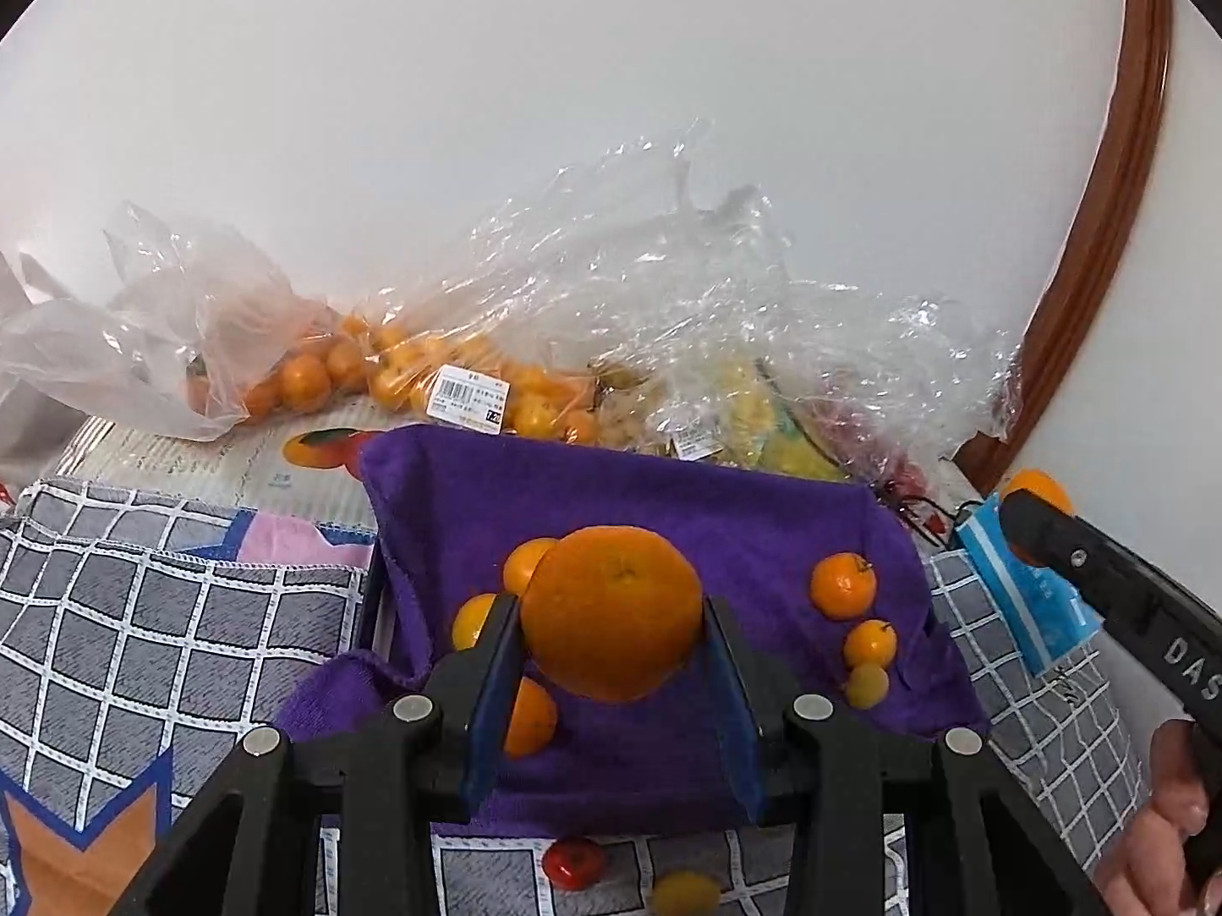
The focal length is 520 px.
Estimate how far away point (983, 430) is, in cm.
45.7
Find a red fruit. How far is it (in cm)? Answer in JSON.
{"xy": [575, 864], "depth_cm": 15.2}
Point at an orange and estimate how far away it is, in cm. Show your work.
Location: (612, 605)
Edge pixels: (520, 614), (701, 614)
Apparent span = 701 - 520 = 181 px
Actual span ≈ 3.9 cm
Distance from the camera = focal length · actual span / apparent span = 520 · 3.9 / 181 = 11.2 cm
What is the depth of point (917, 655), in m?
0.270
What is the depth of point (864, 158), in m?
0.353
